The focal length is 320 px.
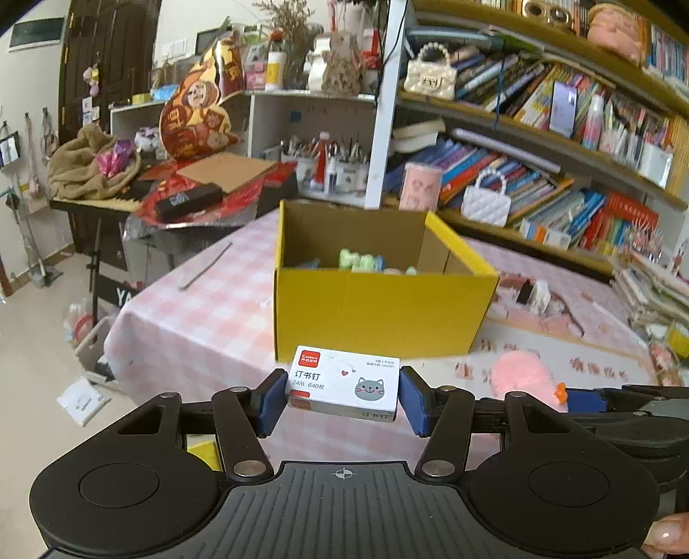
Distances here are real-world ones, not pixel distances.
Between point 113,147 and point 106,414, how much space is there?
1028 mm

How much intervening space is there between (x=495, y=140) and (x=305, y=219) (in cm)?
58.4

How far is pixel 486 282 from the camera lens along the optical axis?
1.110 ft

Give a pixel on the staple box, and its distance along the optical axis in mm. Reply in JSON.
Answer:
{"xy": [344, 382], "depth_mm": 143}

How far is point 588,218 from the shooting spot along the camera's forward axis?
73.4cm

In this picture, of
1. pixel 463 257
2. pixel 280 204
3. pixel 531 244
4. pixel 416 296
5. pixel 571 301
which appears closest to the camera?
pixel 416 296

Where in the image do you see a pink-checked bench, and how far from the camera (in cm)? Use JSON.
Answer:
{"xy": [206, 318], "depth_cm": 40.5}

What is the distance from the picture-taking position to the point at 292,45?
0.771 m

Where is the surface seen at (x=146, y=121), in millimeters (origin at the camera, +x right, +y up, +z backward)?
(-906, 799, -1087)

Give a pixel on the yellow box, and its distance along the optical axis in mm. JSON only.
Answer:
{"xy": [379, 314], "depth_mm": 336}

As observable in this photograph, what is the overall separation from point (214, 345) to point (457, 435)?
34.9 centimetres

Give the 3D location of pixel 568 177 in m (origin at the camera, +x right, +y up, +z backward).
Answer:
(0.640, 0.344, -0.719)

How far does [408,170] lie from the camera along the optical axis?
670 millimetres

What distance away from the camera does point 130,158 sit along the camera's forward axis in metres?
0.865

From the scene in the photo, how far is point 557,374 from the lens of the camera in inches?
15.14

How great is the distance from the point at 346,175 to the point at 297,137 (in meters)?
0.252

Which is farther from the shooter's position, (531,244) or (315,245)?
(531,244)

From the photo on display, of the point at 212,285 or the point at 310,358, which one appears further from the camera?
the point at 212,285

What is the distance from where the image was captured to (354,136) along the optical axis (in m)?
1.033

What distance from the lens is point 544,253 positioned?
2.586 feet
